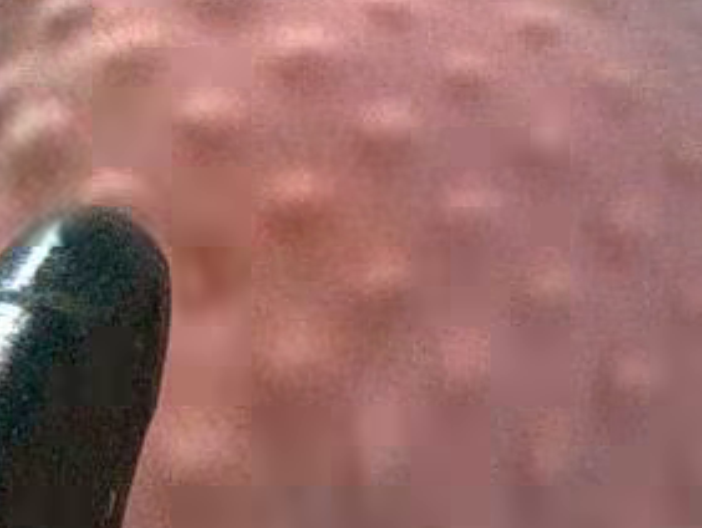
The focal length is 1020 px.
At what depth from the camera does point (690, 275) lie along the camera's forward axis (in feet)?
0.462

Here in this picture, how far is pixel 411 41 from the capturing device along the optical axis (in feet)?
0.486

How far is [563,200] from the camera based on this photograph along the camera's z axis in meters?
0.140

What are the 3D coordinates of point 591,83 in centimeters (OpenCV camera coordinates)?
(3.7, -2.8, 15.2)

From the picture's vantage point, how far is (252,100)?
13.9 centimetres

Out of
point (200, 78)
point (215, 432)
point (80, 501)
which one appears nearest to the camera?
point (80, 501)

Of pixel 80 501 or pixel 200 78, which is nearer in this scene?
pixel 80 501

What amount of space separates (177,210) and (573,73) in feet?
0.211

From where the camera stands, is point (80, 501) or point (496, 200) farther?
point (496, 200)

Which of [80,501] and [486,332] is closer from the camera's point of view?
[80,501]

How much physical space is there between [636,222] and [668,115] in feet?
0.076

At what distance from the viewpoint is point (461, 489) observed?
125 millimetres

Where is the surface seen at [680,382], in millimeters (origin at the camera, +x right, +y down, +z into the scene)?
(45, 16, 136)

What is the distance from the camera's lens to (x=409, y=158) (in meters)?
0.137

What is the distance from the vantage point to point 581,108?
0.486 feet

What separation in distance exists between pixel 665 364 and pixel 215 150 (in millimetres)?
68

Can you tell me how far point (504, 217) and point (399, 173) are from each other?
0.051 ft

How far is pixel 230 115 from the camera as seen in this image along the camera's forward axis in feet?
0.453

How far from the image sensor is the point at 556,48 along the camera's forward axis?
0.155 metres

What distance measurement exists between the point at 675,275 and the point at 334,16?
0.063 m

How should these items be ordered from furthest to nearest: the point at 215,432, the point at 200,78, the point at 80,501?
1. the point at 200,78
2. the point at 215,432
3. the point at 80,501

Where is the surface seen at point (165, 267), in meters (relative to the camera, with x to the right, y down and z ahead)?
(-0.019, 0.000, 0.103)

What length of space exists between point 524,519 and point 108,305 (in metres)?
0.066
